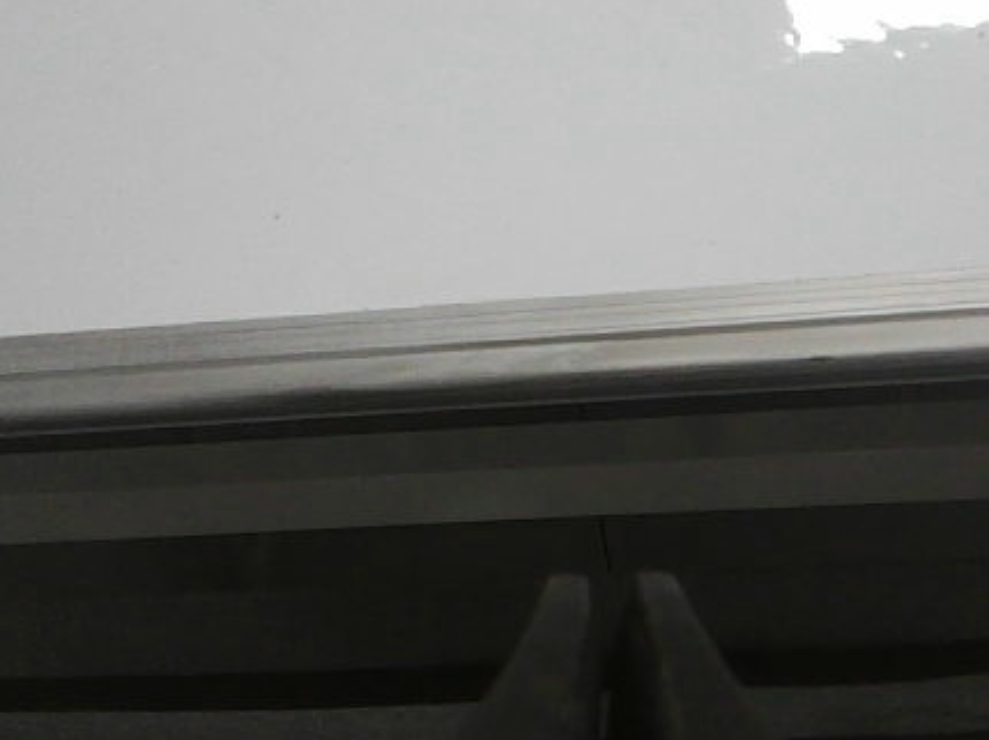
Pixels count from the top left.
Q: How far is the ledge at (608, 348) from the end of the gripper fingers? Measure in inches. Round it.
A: 5
